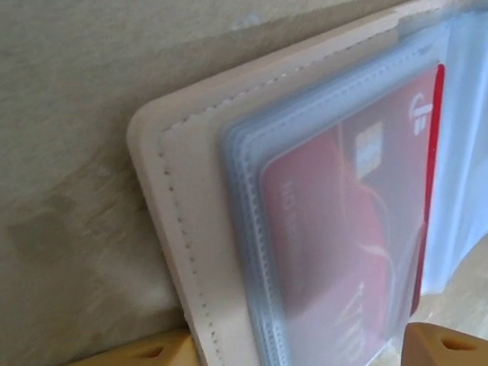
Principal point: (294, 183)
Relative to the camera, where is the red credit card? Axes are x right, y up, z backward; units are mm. (10, -2, -89)
